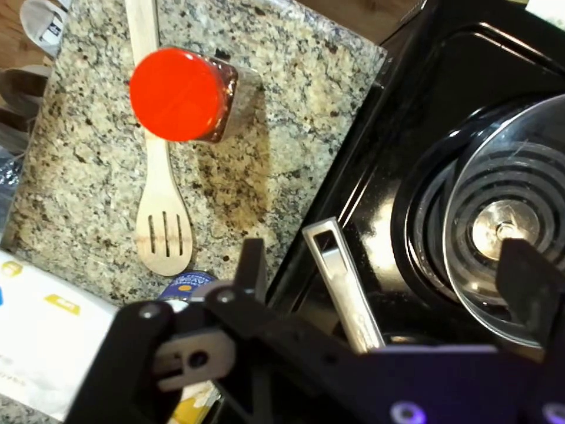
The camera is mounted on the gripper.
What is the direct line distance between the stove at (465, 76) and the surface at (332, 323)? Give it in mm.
241
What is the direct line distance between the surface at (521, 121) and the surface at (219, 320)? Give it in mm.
310
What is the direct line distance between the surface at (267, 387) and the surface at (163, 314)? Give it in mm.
31
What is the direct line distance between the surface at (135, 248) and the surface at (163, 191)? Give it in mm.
73
